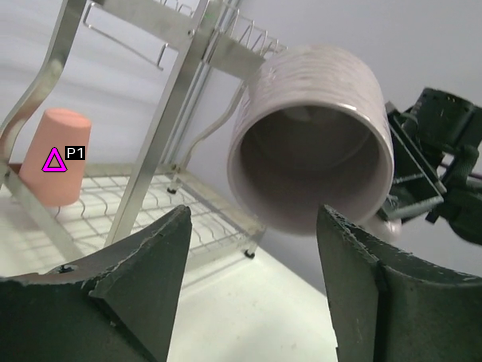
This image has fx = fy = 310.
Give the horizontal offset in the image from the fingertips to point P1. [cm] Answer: left: 28.4
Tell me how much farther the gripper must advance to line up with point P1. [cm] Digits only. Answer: 20.8
